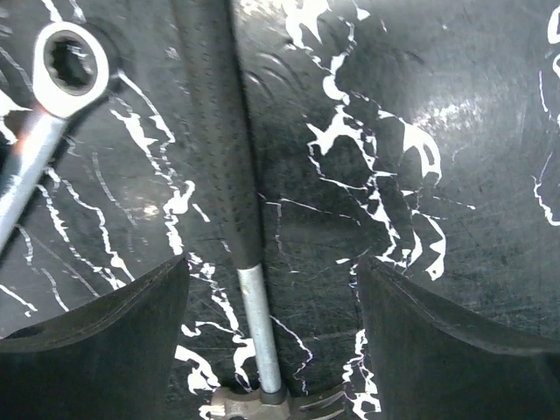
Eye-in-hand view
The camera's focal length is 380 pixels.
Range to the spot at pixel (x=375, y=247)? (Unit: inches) I'd estimate 7 in.
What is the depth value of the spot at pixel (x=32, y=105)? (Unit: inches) About 7 in from the camera.
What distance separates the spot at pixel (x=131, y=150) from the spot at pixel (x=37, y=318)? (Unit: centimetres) Somewhere around 15 cm.
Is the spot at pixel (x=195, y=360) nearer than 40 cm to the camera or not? Yes.
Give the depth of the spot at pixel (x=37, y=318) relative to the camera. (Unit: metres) It's about 0.24 m away.
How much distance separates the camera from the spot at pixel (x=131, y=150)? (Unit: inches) 7 in from the camera.
